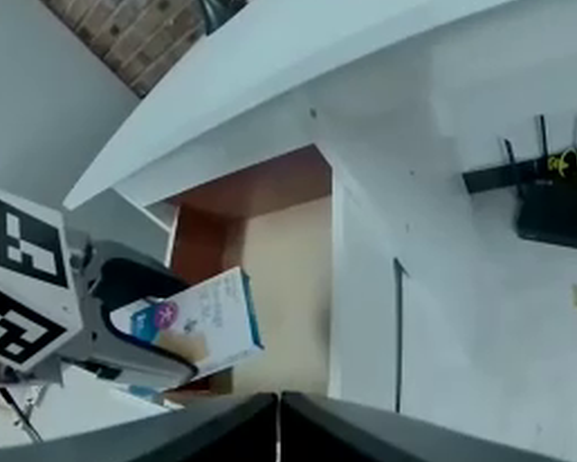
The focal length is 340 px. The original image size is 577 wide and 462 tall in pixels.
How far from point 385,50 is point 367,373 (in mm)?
264

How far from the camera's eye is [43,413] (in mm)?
1523

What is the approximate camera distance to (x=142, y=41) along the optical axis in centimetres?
83.9

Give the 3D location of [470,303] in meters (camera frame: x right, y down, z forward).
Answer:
(0.394, 0.157, 0.679)

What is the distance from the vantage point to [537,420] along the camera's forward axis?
0.539 metres

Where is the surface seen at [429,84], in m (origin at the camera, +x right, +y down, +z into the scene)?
(0.096, -0.100, 0.212)

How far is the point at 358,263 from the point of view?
320 millimetres

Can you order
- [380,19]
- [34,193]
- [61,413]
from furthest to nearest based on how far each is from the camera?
[61,413]
[34,193]
[380,19]

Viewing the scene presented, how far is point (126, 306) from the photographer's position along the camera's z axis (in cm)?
32.1

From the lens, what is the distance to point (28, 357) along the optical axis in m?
0.146

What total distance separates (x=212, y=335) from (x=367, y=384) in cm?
14.7

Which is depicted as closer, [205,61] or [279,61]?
[279,61]

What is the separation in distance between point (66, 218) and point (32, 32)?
50.9cm

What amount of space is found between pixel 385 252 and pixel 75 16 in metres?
1.059

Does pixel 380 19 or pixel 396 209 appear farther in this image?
pixel 396 209

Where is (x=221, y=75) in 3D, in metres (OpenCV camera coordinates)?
(-0.055, -0.129, 0.265)

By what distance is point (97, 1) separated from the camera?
2.459 ft

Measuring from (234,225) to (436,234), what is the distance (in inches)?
13.01

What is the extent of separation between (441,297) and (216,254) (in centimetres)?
36.8

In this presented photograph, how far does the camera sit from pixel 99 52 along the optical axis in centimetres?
89.6

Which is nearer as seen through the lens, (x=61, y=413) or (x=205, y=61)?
(x=205, y=61)

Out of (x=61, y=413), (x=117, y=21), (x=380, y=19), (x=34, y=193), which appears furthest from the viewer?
(x=61, y=413)

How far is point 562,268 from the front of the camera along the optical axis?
2.152 ft
